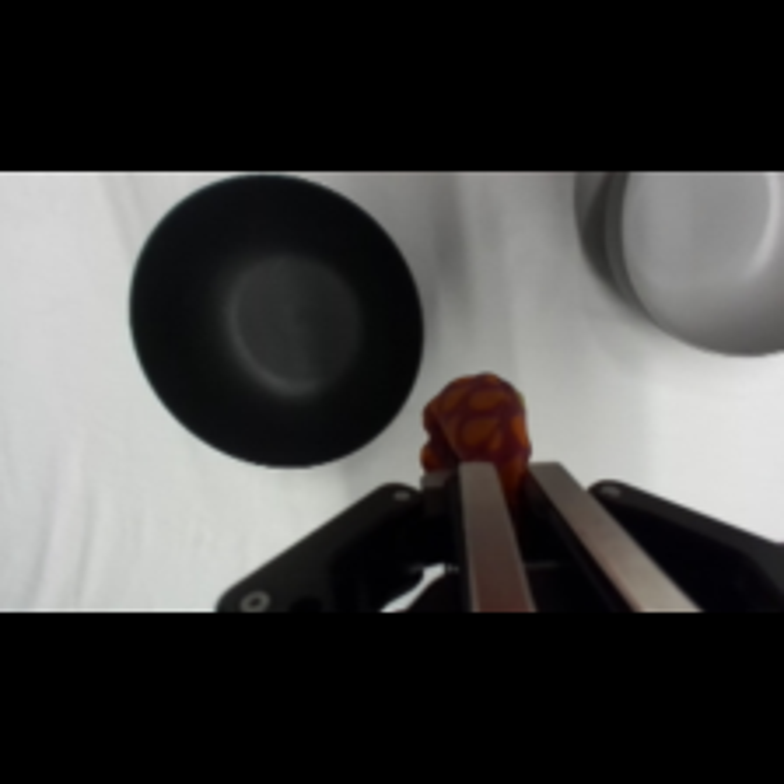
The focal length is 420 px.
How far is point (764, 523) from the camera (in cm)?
36.7
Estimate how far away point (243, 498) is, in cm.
35.1
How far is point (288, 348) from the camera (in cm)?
31.7
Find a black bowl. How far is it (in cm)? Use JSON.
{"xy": [274, 320], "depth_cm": 31.1}
